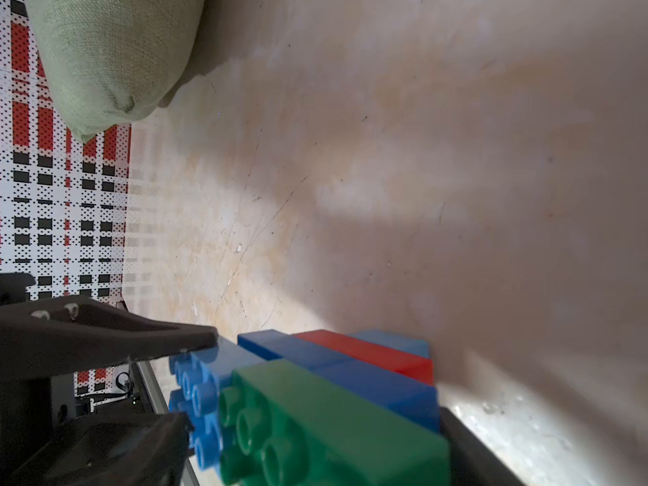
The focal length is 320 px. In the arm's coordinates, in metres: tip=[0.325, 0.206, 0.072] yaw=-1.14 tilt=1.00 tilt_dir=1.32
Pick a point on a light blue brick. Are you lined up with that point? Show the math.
Light blue brick: at (201, 388)
Where the gripper would land if lowered straight down: (305, 436)
Offset right in the picture ≈ -0.023 m
Offset up in the picture ≈ 0.012 m
Picture right, in the arm's axes = (cos(yaw), sin(yaw)) = (cos(-1.14), sin(-1.14)) = (0.418, -0.909)
Picture up, in the arm's axes = (-sin(yaw), cos(yaw)) = (0.909, 0.418)
Move = offset right · picture right + offset up · picture up = -0.023 · (0.418, -0.909) + 0.012 · (0.909, 0.418) = (0.001, 0.026) m
Target = tip + move = (0.325, 0.206) + (0.001, 0.026) = (0.326, 0.232) m
Distance to move = √(0.001² + 0.026²) = 0.026 m
Lined up (within 0.02 m)? 0.026 ≥ 0.02, so no
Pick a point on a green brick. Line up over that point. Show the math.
Green brick: at (338, 448)
Where the gripper would land if lowered straight down: (305, 436)
Offset right in the picture ≈ 0.033 m
Offset up in the picture ≈ 0.014 m (measured in the arm's xy plane; from this camera angle, the point appears below the landing spot)
Picture right, in the arm's axes = (cos(yaw), sin(yaw)) = (cos(-1.14), sin(-1.14)) = (0.418, -0.909)
Picture up, in the arm's axes = (-sin(yaw), cos(yaw)) = (0.909, 0.418)
Move = offset right · picture right + offset up · picture up = 0.033 · (0.418, -0.909) + 0.014 · (0.909, 0.418) = (0.027, -0.024) m
Target = tip + move = (0.325, 0.206) + (0.027, -0.024) = (0.352, 0.182) m
Distance to move = √(0.027² + (-0.024)²) = 0.036 m
Already lined up (within 0.02 m)? 0.036 ≥ 0.02, so no
